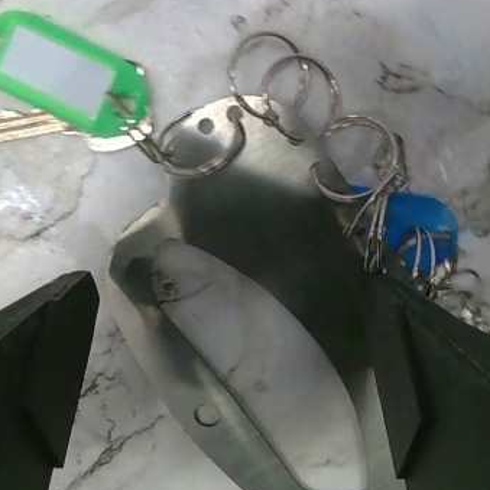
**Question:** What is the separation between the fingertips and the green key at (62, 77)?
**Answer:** approx. 7.4 centimetres

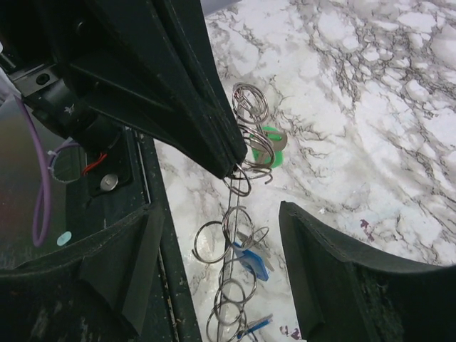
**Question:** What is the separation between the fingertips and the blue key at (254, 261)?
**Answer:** approx. 18.6 centimetres

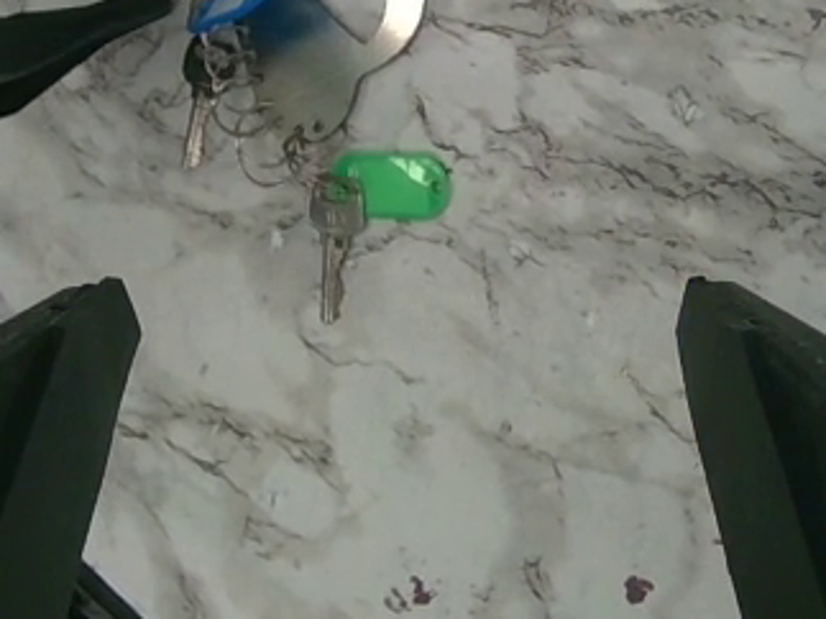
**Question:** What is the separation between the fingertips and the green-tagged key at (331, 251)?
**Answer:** approx. 20.9 centimetres

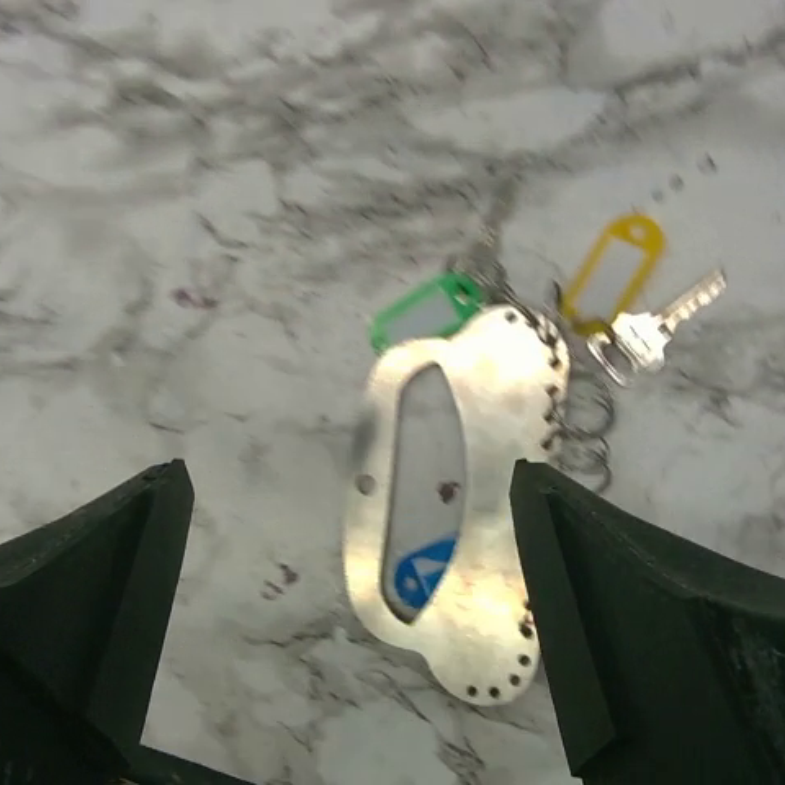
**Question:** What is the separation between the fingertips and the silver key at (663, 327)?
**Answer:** approx. 14.8 centimetres

